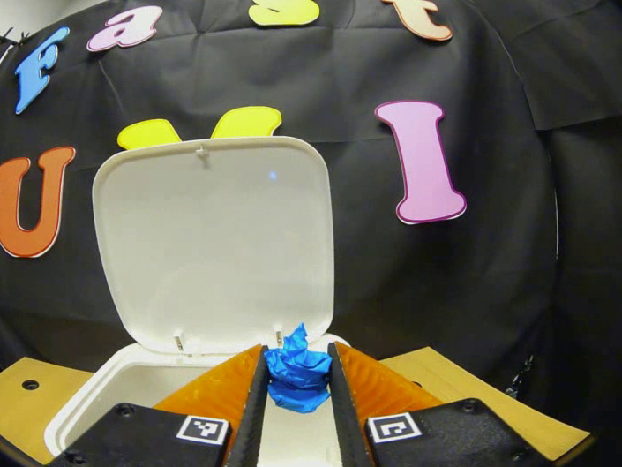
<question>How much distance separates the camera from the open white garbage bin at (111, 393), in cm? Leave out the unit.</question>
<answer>13.4</answer>
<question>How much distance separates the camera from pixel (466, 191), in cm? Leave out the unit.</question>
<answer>54.1</answer>
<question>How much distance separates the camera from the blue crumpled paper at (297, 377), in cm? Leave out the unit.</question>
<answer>11.5</answer>
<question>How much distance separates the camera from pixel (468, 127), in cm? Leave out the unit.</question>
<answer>53.4</answer>
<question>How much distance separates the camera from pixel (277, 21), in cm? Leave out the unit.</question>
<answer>49.3</answer>
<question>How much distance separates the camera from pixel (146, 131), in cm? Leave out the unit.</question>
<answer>45.7</answer>
